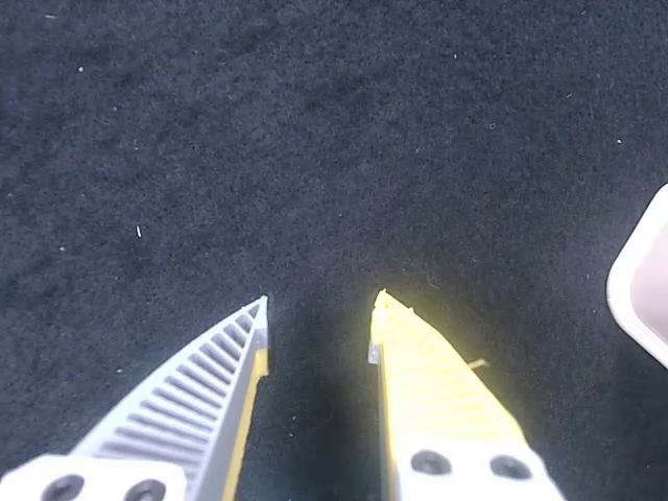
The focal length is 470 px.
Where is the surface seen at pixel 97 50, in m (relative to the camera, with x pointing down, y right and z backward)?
(-0.061, -0.071, -0.151)

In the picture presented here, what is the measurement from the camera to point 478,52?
181 millimetres

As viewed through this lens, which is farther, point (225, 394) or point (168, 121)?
point (168, 121)

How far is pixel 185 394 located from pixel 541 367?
135 millimetres

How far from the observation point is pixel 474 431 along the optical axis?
0.09 meters

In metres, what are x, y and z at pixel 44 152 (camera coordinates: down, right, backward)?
(-0.028, -0.084, -0.145)

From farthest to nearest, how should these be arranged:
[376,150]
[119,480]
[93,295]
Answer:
[376,150] > [93,295] > [119,480]

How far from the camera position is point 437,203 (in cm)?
17.1

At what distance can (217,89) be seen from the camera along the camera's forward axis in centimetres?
15.8

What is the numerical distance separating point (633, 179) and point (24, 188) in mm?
219

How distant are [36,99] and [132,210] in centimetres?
4.4

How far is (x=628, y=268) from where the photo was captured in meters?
0.18

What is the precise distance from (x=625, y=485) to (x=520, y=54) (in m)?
0.17

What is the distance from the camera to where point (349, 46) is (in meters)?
0.17

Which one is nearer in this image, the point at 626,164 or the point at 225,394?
the point at 225,394

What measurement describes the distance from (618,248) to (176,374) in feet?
0.56

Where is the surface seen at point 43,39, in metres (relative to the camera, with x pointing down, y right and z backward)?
(-0.064, -0.087, -0.148)

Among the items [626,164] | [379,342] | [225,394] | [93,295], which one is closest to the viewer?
[225,394]

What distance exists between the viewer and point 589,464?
0.568ft

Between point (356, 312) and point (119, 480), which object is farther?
point (356, 312)

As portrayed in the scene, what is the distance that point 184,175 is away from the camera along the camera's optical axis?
6.03 inches

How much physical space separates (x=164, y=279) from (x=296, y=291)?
4.2cm

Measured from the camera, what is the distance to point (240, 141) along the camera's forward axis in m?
0.16
